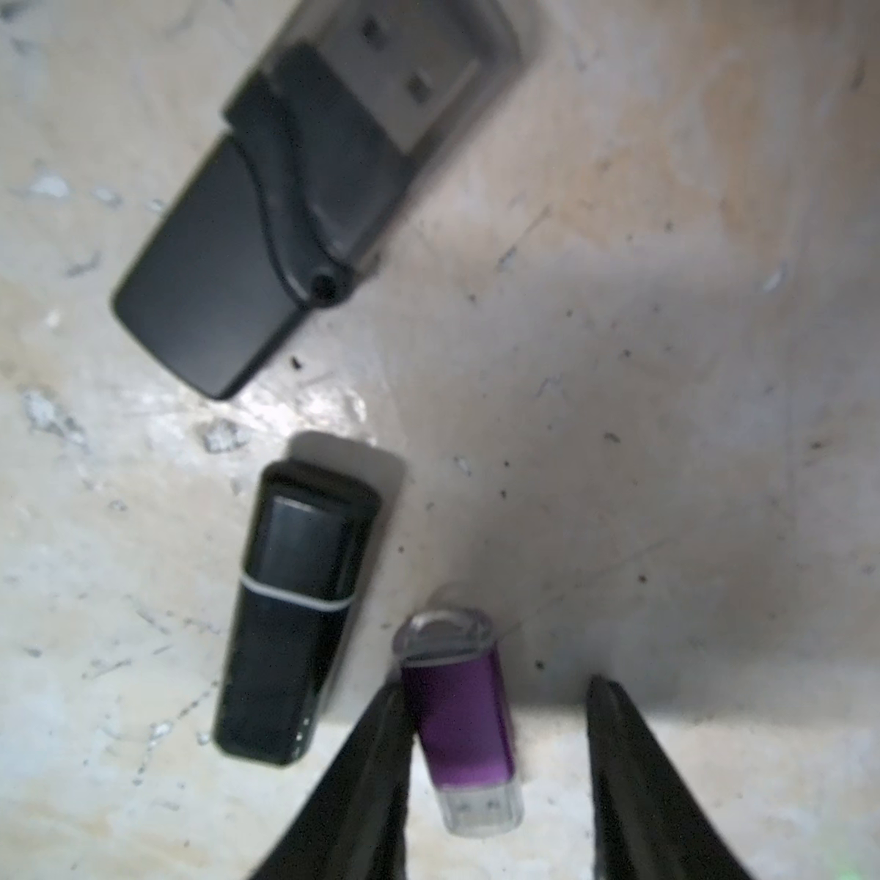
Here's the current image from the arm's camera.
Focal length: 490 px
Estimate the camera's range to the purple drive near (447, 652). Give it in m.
The purple drive near (447, 652) sits about 0.085 meters away.

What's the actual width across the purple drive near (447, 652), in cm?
Probably around 1.7 centimeters.

